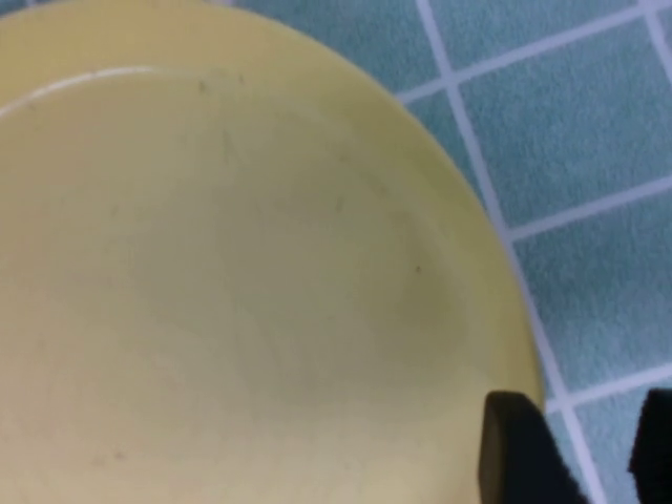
distance from the yellow plate near (231, 282) to the spot at (574, 316) is roughly 89 millimetres
distance from the spot at (622, 155) to the spot at (579, 293) is roughly 37 millimetres
distance from the spot at (147, 249) to the spot at (414, 284) is roughly 72 millimetres
distance from the spot at (80, 464) to the spot at (81, 176) is roughly 77 millimetres
